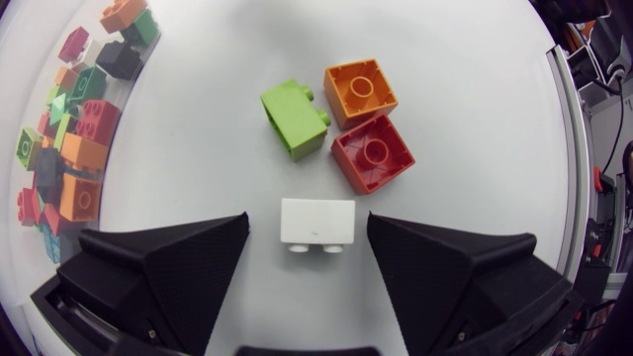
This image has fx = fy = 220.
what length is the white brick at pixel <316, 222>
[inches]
1.2 inches
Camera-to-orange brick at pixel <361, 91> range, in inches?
4.8 inches
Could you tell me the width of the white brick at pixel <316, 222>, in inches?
0.8 inches
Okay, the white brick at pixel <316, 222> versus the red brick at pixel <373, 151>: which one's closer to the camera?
the white brick
